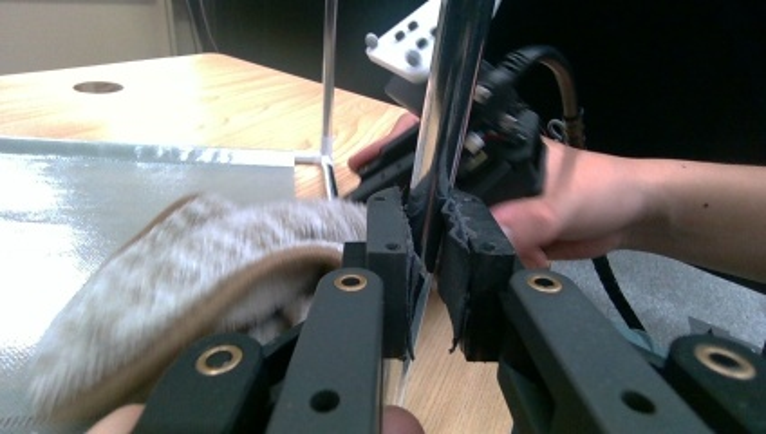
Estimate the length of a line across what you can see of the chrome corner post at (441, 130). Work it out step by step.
Actual size ~ 1.1 cm
Edge pixels: (421, 126), (463, 135)
Size in the image = sqrt((463 - 421)**2 + (135 - 126)**2) = 43 px
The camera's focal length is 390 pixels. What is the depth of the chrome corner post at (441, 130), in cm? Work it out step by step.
Distance = focal length * actual size / size in the image = 390 * 1.1 / 43 = 10.0 cm
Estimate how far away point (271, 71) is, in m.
0.616
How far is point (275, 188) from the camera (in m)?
0.315
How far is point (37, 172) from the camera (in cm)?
28.5
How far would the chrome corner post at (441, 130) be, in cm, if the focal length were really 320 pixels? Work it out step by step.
Distance = focal length * actual size / size in the image = 320 * 1.1 / 43 = 8.2 cm
